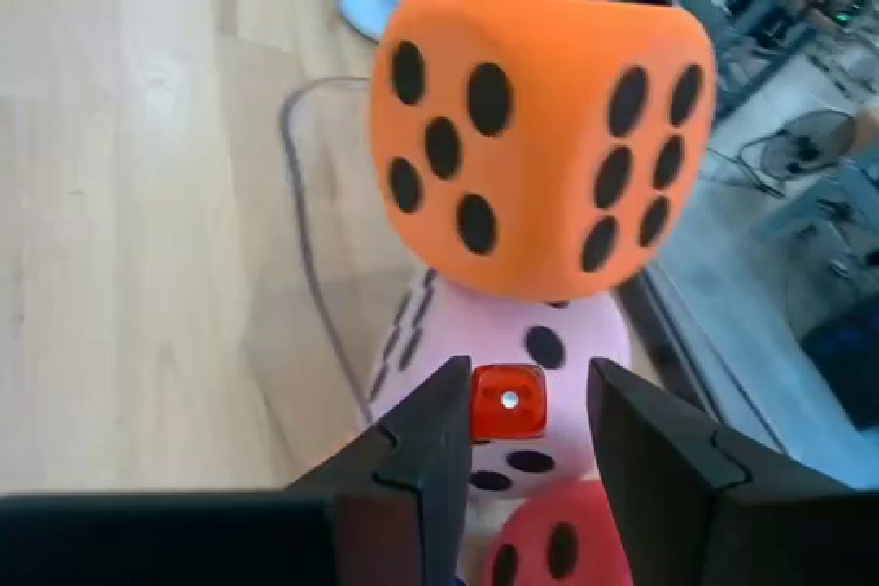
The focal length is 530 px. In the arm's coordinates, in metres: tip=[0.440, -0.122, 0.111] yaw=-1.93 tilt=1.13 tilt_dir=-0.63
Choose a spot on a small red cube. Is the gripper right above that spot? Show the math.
Small red cube: pixel (503, 404)
Going straight down, the gripper lands at: (537, 380)
Error right in the image ≈ -0.009 m
Error up in the image ≈ -0.008 m
Image right, in the arm's axes = (cos(yaw), sin(yaw)) = (cos(-1.93), sin(-1.93)) = (-0.352, -0.936)
Image up, in the arm's axes = (-sin(yaw), cos(yaw)) = (0.936, -0.352)
Move = error right × image right + error up × image up = -0.009 × (-0.352, -0.936) + (-0.008) × (0.936, -0.352) = (-0.004, 0.011) m
New position = tip + move = (0.440, -0.122) + (-0.004, 0.011) = (0.436, -0.111) m
Length of the move = √((-0.004)² + 0.011²) = 0.012 m
Lined up (within 0.02 m)? 0.012 < 0.02, so yes
